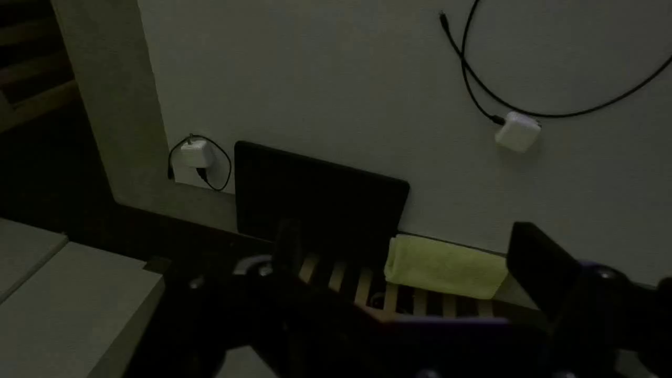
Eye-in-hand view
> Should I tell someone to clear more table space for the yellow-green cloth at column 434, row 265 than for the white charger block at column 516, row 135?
Yes
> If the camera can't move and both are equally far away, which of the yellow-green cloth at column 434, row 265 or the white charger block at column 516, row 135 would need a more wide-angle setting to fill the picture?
The yellow-green cloth
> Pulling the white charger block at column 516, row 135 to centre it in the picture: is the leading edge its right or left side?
Left
